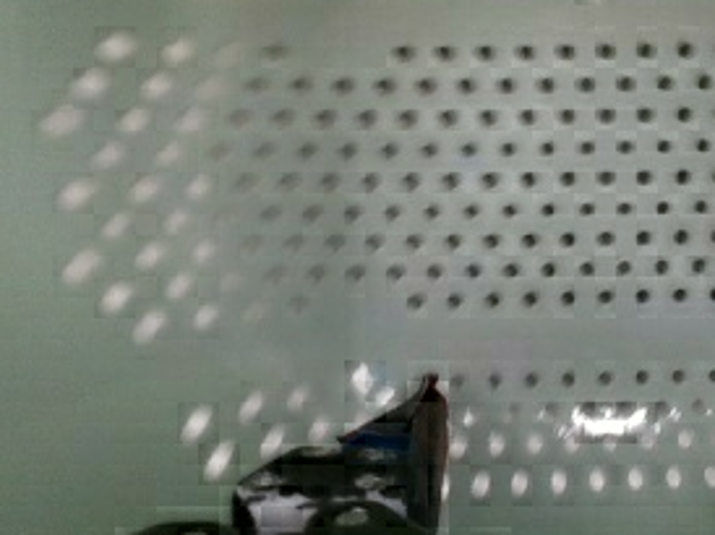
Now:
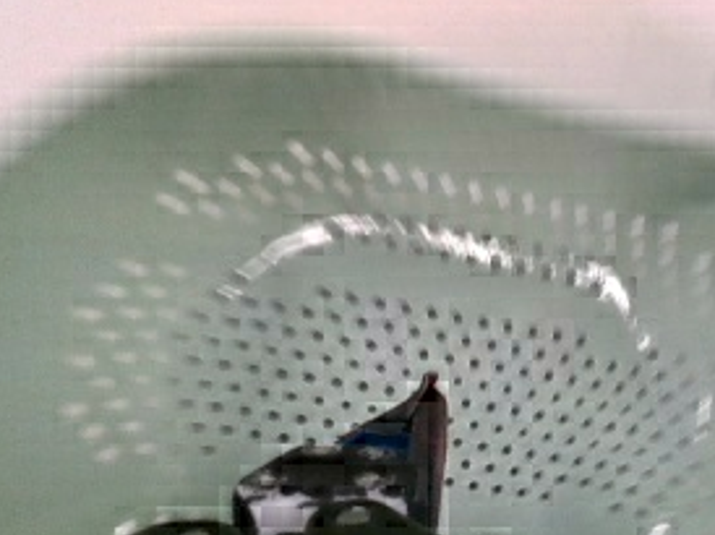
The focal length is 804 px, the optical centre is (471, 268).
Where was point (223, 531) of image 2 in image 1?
on the gripper
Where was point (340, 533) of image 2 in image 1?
on the gripper
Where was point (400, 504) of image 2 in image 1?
on the gripper
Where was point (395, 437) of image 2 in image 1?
on the gripper
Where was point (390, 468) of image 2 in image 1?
on the gripper
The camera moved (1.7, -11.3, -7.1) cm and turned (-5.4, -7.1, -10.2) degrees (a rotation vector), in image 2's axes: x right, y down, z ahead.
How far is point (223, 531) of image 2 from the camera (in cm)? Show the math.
Match in image 1: it moves with the camera, so can't triangulate
Estimated depth ≈ 9.8 cm
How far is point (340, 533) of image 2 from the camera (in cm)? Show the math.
Match in image 1: it moves with the camera, so can't triangulate
Estimated depth ≈ 10.0 cm
